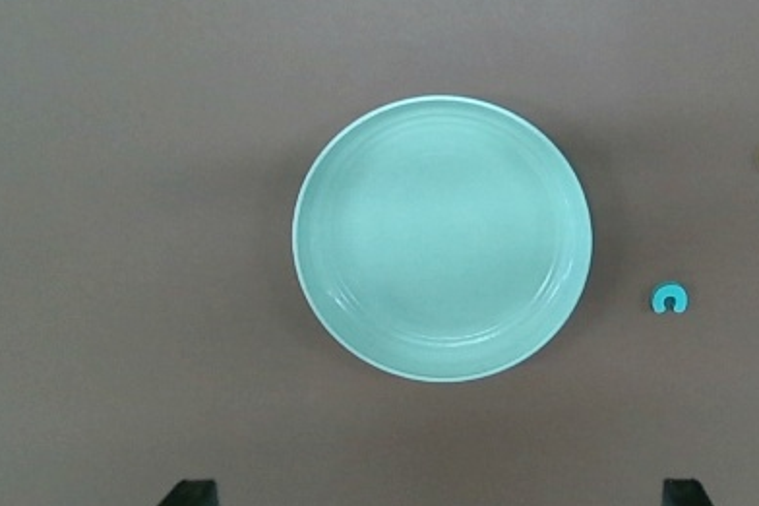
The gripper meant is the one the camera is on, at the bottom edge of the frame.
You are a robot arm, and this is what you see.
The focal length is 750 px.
The green plate located at <442, 221>: does the gripper go up or down in its camera picture to point straight at it?
up

How far in the gripper's pointing direction does the green plate located at <442, 221> lie beyond the fingertips (cm)? Number only.
35.3

Please say whether the green plate located at <442, 221> lies to the right of the robot's hand. Answer yes or no.
No.

